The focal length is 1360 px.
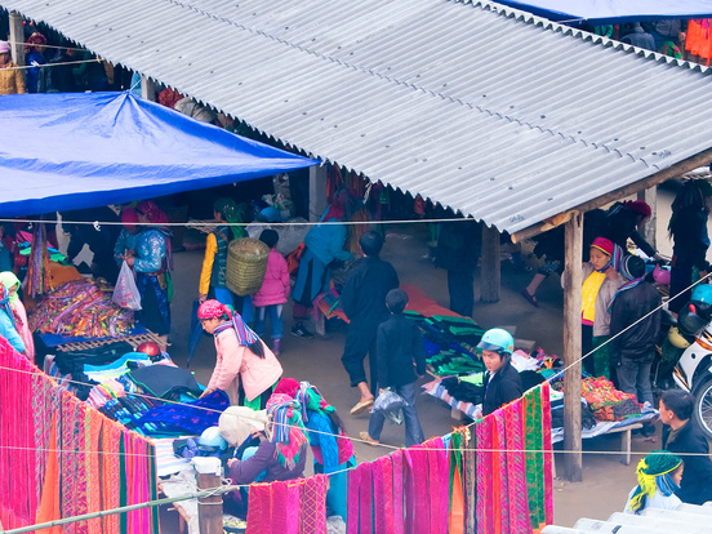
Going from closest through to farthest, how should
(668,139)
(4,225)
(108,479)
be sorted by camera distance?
(108,479) < (668,139) < (4,225)

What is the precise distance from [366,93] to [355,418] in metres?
2.69

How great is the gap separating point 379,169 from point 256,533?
350 cm

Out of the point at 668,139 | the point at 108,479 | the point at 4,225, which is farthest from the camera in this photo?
the point at 4,225

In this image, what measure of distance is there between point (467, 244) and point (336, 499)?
155 inches

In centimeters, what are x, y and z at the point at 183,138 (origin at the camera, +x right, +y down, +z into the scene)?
(-138, -103, 1090)

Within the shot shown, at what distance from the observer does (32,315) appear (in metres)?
10.9

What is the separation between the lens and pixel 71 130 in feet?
36.3

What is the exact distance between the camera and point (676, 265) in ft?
38.0

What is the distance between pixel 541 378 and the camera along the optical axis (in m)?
10.0

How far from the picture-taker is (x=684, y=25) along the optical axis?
58.4ft

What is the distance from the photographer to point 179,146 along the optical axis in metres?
10.7

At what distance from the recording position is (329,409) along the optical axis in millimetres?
8789

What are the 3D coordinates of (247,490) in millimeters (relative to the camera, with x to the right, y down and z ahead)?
(-648, 1327, 8118)

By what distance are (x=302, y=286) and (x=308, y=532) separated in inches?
192

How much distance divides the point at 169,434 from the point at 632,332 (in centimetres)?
348

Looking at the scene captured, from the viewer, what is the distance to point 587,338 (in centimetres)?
1080

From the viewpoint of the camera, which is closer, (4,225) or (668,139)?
(668,139)

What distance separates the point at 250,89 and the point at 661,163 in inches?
161

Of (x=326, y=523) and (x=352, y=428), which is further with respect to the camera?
(x=352, y=428)

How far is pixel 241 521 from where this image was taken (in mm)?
8225

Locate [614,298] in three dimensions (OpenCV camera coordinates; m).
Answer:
(1.94, 0.24, 10.31)

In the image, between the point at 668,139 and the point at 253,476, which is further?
the point at 668,139
